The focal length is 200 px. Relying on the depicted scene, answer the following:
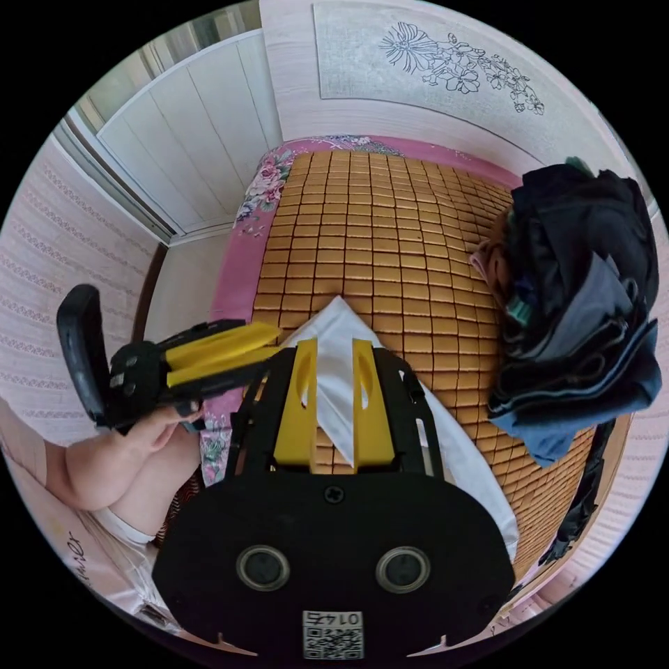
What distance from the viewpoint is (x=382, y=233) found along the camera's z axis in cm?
28.5

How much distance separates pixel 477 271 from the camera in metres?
0.268

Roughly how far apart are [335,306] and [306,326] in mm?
47

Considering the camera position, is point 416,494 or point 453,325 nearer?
point 416,494

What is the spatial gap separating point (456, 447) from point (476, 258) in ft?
0.972

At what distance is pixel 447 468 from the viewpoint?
222 mm

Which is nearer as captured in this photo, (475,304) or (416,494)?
(416,494)

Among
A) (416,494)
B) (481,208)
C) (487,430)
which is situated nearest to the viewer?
(416,494)

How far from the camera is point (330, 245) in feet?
0.932

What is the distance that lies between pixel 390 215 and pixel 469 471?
43.4 centimetres

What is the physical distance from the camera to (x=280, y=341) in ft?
0.856

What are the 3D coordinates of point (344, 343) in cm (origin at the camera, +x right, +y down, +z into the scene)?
(1.0, 0.4, 25.5)

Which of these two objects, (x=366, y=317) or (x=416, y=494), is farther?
(x=366, y=317)

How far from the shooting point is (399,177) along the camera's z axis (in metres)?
0.314

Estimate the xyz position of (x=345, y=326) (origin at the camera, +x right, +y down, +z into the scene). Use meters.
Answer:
(0.012, -0.018, 0.259)

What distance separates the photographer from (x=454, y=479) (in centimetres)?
21.6

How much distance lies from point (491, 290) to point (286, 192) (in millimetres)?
412

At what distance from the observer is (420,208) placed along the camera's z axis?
29.5cm

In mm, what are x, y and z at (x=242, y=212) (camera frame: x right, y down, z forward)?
(-187, -255, 315)

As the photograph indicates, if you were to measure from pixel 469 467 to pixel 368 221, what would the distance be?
42.3cm

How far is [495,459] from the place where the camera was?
0.709 ft

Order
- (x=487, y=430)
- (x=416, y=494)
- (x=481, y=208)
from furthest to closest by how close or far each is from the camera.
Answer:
(x=481, y=208)
(x=487, y=430)
(x=416, y=494)

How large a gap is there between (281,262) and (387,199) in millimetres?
227
